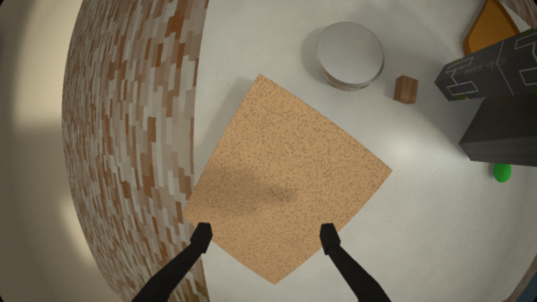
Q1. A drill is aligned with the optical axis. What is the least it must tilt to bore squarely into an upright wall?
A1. about 72 degrees

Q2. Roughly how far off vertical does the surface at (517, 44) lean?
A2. about 0 degrees

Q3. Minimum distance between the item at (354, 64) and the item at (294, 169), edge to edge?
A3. about 4.0 centimeters

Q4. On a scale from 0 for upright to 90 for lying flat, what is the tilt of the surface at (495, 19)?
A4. about 90 degrees

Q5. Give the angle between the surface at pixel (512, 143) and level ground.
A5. about 89 degrees

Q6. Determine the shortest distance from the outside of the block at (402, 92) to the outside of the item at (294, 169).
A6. about 7.6 centimeters

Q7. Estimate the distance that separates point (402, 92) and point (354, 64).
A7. about 6.7 centimeters

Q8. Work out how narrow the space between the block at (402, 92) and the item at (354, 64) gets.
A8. about 2.8 centimeters

